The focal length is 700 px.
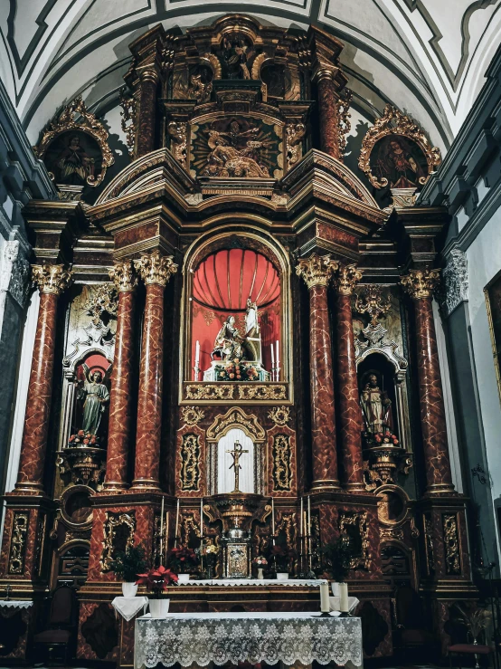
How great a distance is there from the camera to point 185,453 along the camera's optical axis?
10.9m

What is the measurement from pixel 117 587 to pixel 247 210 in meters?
6.40

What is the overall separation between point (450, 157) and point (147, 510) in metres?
7.15

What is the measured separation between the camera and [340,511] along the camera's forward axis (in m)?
10.1

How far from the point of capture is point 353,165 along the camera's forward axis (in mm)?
13648

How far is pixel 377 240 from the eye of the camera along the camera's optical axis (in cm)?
1274

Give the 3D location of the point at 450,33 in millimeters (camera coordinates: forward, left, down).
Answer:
(11633, -3342, -5025)

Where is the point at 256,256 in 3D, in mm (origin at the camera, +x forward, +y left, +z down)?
(12664, -107, -1413)

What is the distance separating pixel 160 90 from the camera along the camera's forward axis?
13602 mm

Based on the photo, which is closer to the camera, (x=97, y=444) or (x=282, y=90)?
(x=97, y=444)

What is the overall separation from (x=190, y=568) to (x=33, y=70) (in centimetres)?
873

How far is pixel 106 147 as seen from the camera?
13305 millimetres

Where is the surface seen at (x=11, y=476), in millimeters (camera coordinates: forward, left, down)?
(10922, 3747, 2224)

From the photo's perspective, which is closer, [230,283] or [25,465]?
[25,465]

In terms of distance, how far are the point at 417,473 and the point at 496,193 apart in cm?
463

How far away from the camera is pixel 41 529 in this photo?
419 inches

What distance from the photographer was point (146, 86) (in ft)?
43.8

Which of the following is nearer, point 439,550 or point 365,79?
point 439,550

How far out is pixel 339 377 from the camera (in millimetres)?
11055

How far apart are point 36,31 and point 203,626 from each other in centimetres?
1023

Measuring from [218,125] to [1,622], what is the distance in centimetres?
916
